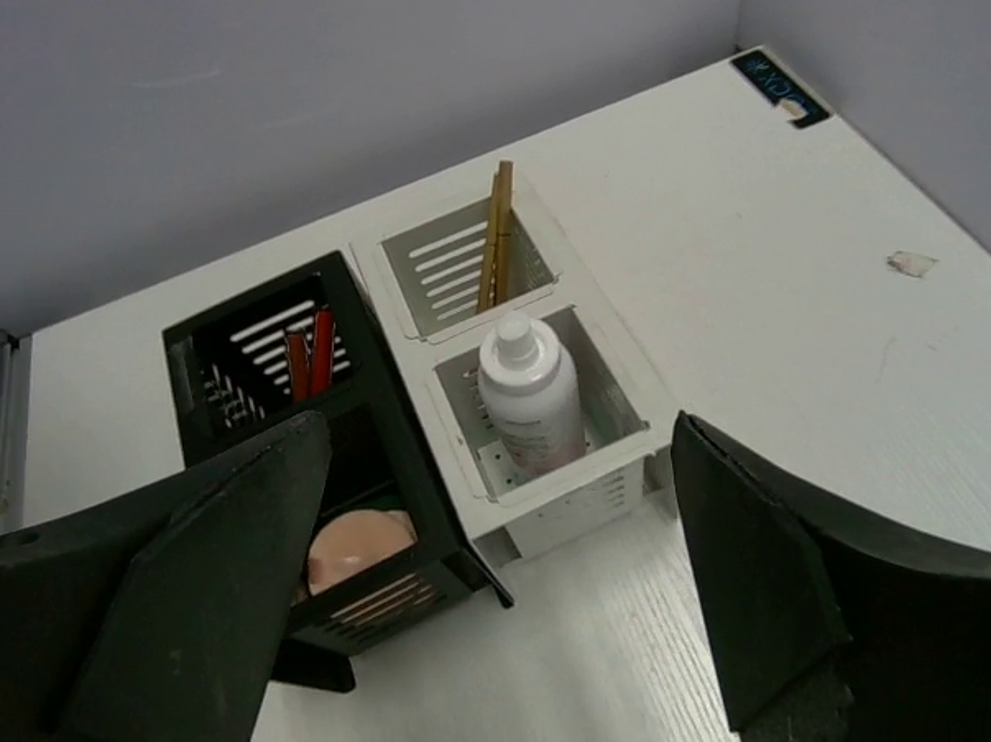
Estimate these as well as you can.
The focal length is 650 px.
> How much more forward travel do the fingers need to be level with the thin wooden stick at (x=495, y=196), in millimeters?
212mm
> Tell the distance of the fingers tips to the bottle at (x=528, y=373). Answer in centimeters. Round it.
12cm
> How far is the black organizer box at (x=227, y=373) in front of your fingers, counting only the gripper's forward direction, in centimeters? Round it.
14cm
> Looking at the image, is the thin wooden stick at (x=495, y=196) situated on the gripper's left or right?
left
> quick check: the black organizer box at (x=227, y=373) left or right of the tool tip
left
